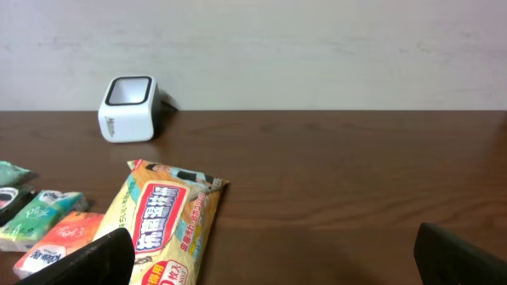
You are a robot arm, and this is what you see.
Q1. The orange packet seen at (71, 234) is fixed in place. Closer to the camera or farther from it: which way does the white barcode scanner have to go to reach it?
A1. closer

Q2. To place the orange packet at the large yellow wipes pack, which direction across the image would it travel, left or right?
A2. right

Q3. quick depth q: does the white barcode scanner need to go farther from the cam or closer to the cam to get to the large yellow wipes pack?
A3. closer

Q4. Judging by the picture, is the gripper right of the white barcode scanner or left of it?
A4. right

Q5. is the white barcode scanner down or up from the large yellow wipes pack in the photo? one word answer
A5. up

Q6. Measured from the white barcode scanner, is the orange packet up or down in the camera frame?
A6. down

